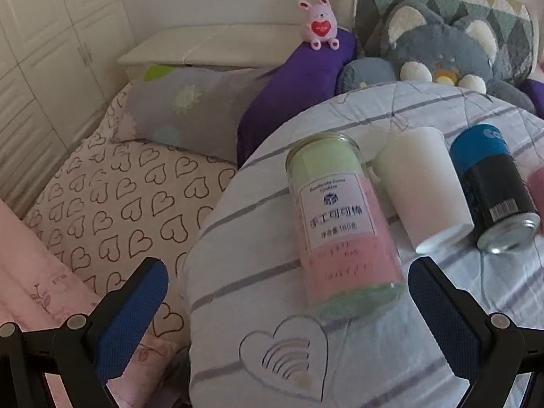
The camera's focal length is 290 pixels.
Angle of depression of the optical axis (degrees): 54
